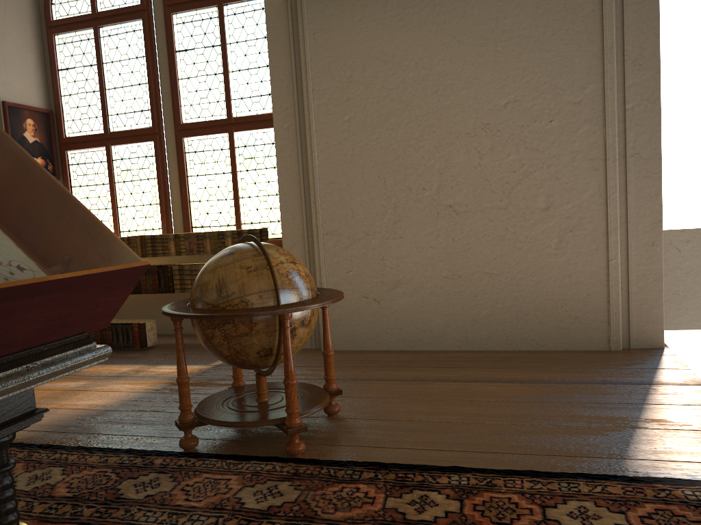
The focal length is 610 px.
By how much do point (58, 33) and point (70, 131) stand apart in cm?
136

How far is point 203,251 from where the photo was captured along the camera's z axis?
7.70m

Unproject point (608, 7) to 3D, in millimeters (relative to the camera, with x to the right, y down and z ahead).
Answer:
(2467, -2557, 5809)

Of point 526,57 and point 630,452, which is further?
point 526,57

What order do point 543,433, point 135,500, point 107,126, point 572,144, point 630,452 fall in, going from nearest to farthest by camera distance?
point 135,500
point 630,452
point 543,433
point 572,144
point 107,126

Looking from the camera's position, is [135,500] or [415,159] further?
[415,159]

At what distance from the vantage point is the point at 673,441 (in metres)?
3.77

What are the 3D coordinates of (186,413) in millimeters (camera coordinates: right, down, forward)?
(-1111, 945, 4112)

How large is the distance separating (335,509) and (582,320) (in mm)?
3989

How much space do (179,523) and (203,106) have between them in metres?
6.27

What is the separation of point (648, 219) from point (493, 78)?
2.08 meters

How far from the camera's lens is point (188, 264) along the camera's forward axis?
25.7 feet

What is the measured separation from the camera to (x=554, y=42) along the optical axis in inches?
235

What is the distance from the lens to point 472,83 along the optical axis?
6.23 meters

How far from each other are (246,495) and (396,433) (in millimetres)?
1261

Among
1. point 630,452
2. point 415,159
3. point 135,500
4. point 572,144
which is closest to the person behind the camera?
point 135,500

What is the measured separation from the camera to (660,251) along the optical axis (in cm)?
600

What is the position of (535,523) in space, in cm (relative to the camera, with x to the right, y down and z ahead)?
(87, 118, 287)

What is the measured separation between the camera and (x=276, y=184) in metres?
8.00

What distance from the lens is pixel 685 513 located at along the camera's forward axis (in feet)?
9.41

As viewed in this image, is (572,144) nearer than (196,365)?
Yes

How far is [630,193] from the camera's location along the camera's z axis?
6005mm

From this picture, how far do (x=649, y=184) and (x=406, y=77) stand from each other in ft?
8.75
